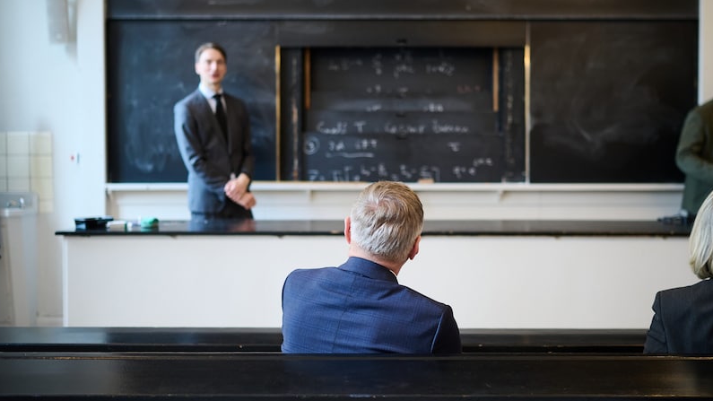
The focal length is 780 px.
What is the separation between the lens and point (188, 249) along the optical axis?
11.4 feet

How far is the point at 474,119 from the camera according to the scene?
539 centimetres

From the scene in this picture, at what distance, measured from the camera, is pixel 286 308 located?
1.68m

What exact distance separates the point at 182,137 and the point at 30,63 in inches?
60.3

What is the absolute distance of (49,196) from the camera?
208 inches

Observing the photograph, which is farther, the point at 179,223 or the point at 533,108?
the point at 533,108

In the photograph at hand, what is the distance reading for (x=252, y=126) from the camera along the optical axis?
17.5ft

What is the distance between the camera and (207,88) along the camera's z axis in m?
4.66

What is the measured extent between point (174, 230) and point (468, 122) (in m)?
2.55

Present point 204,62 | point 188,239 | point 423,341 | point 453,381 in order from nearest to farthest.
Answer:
point 453,381
point 423,341
point 188,239
point 204,62

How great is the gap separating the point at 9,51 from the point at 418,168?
2.89m

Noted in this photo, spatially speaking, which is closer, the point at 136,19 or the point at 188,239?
the point at 188,239

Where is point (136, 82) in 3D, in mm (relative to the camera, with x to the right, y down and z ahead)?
(-1498, -801, 5311)

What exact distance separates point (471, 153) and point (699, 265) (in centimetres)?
370

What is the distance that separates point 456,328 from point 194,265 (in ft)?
7.09

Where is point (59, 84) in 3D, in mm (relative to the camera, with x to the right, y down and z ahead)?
(-2015, -785, 5287)

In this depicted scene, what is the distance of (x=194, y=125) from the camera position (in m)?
4.58

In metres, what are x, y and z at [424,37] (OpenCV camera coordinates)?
(0.46, -1.11, 5.31)

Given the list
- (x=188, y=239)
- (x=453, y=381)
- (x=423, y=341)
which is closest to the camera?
(x=453, y=381)

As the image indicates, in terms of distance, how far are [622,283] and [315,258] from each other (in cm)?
139

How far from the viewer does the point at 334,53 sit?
5456mm

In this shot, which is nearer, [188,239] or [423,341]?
[423,341]

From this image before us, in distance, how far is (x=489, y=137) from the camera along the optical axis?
5360 millimetres
